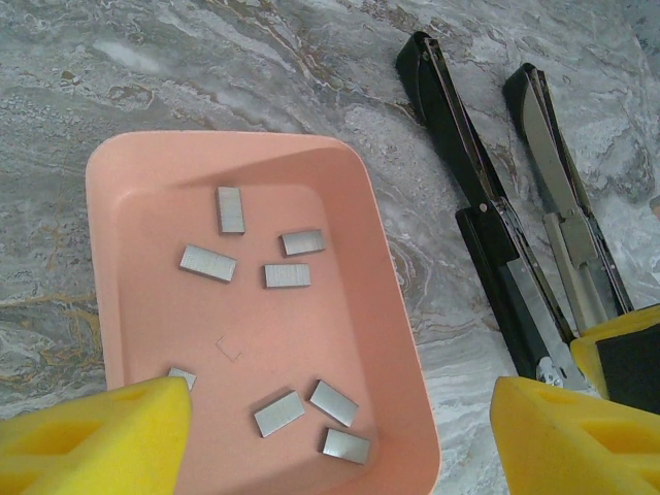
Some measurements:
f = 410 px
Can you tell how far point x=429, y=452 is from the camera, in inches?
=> 7.5 in
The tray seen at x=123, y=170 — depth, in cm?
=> 18.1 cm
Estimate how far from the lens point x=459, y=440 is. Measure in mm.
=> 245 mm
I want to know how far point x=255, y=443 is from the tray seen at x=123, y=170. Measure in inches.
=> 5.6 in
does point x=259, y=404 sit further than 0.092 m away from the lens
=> yes
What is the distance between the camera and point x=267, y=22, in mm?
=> 275 mm
